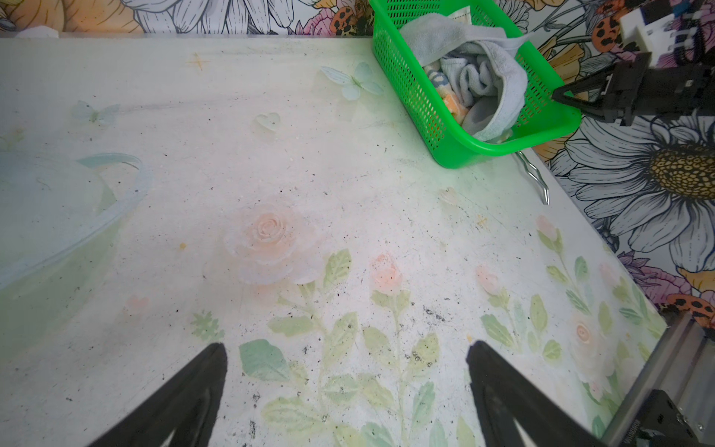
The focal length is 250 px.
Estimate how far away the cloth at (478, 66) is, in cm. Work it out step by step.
Physical size ≈ 15.1 cm
Opposite edges: (450, 85), (523, 36)
Size in pixels = √((523 - 450)² + (85 - 36)²) = 88 px
Distance = focal length × physical size / size in pixels = 250 × 15.1 / 88 = 42.9 cm
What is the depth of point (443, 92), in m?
0.427
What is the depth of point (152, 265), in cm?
24.8
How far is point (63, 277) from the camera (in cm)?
22.4
